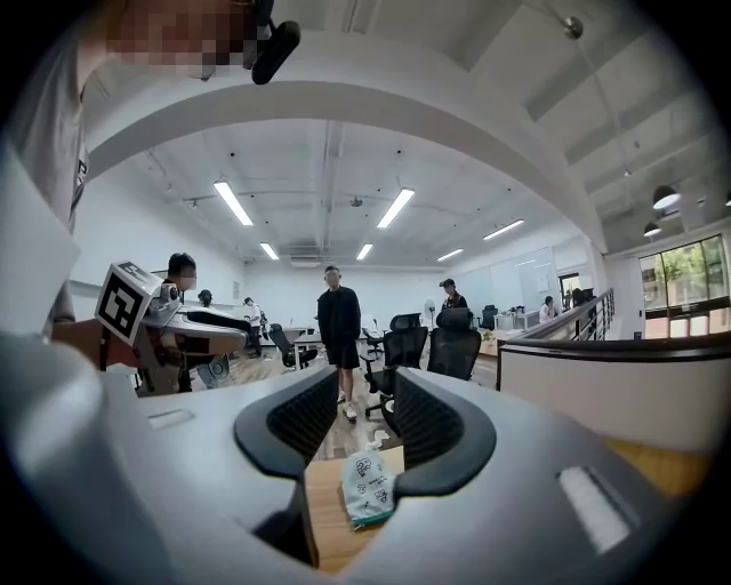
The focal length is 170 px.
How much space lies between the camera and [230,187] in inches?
71.50

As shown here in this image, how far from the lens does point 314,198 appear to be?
3.241m

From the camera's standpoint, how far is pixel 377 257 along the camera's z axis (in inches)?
239.07

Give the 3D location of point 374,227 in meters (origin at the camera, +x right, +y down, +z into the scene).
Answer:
(0.290, -1.771, 4.937)

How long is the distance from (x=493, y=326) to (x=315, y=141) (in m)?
6.105

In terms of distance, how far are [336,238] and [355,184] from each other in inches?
91.60

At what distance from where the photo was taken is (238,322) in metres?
0.224

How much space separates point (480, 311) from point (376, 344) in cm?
381.5

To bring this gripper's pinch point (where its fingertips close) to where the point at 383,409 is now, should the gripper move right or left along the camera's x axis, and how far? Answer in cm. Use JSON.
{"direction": "right", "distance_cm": 15.5}

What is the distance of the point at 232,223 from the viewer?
3.526 m

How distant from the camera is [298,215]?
384.5cm

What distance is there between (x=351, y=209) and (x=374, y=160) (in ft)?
4.922

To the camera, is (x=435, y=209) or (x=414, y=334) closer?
(x=414, y=334)

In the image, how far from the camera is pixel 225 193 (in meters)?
1.862

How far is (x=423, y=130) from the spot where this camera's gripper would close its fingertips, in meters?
1.199

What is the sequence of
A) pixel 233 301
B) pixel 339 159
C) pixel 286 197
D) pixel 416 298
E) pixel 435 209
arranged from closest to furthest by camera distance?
pixel 339 159, pixel 286 197, pixel 435 209, pixel 233 301, pixel 416 298

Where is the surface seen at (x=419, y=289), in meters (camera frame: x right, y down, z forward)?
(2.035, 0.068, 6.151)

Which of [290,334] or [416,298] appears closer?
[290,334]

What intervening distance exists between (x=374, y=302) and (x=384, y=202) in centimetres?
323.0

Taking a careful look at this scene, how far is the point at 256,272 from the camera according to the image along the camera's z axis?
5.335 metres

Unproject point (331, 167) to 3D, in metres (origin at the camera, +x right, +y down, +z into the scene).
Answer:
(-0.530, -1.971, 2.466)

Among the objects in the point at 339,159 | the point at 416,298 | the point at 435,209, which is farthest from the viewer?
the point at 416,298

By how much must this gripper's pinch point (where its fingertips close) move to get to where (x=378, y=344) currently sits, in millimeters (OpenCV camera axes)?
(409, 1534, 4568)

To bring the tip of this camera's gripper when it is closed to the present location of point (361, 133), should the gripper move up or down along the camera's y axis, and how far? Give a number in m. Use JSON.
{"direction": "up", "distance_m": 2.325}

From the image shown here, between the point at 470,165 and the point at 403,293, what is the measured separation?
4333mm

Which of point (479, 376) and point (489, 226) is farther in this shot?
point (489, 226)

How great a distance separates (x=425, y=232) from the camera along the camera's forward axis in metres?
5.336
